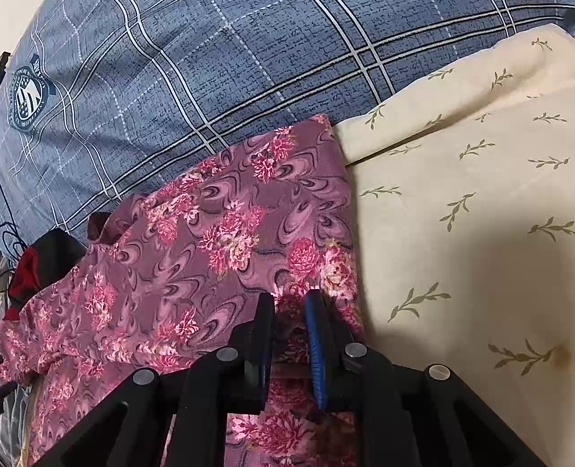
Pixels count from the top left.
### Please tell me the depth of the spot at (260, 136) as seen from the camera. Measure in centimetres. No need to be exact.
Its depth is about 22 centimetres.

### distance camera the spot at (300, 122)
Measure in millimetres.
215 millimetres.

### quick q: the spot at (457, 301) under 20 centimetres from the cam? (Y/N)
Y.

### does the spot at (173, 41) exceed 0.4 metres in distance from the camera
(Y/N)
N.

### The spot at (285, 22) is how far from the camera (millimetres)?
Depth: 174 millimetres.

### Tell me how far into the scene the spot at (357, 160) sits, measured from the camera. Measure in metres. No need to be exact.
0.19 metres from the camera.

